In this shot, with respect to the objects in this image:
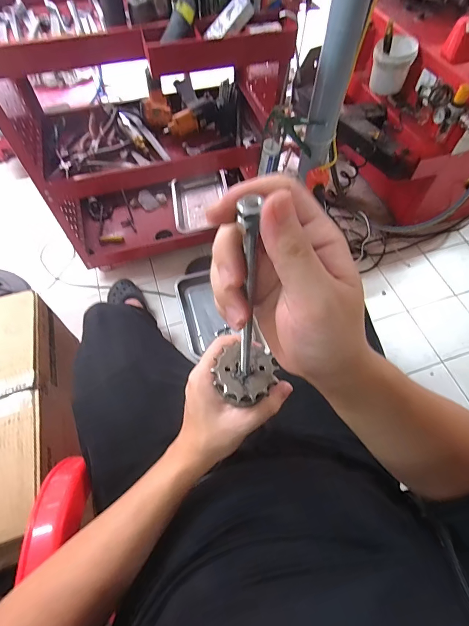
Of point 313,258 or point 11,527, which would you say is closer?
point 313,258

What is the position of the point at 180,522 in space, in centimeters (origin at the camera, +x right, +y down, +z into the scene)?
(-5.2, 20.4, 32.3)

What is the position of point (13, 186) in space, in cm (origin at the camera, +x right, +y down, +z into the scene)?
(-101.2, -57.8, 152.0)

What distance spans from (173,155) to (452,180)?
976mm

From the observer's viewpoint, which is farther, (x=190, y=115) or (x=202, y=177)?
(x=202, y=177)

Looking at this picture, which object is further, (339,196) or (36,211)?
(36,211)

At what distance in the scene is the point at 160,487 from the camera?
0.958 ft

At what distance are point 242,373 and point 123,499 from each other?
0.519ft

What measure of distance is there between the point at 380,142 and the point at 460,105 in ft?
0.70

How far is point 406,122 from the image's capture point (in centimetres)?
107.8

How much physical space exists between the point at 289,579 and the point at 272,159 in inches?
37.56

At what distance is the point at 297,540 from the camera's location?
25.5 centimetres

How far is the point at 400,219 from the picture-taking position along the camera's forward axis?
1352mm

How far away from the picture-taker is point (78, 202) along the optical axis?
1265 mm

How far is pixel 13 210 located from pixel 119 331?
1286mm

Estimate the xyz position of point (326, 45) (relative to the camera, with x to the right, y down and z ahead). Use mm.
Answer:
(204, -592, 736)

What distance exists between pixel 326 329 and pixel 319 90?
86.6cm

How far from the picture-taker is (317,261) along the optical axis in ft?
0.51

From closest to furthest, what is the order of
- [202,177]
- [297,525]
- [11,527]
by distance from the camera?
[297,525] → [11,527] → [202,177]

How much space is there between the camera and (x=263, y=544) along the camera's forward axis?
10.21 inches

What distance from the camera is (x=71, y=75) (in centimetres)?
162.3

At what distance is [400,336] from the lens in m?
1.18

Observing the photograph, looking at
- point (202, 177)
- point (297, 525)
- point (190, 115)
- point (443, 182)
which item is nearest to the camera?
point (297, 525)
